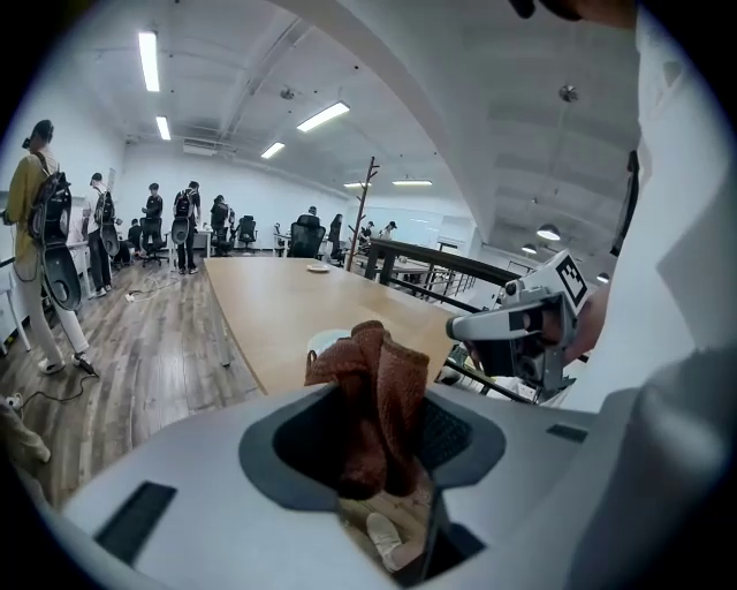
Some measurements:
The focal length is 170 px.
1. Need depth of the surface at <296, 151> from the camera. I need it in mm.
3891
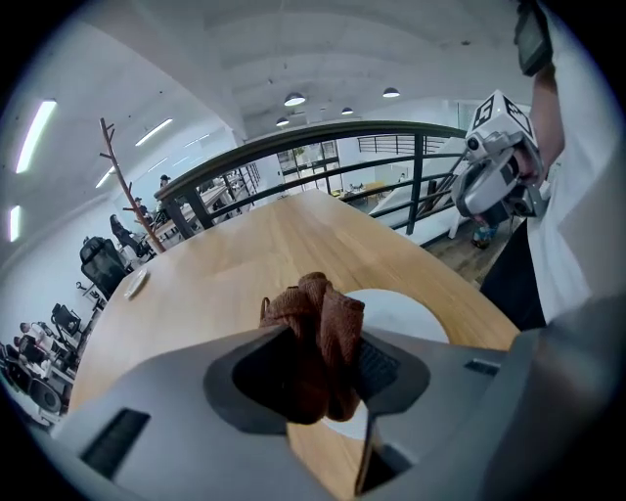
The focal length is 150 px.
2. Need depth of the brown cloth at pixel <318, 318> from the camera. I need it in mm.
85
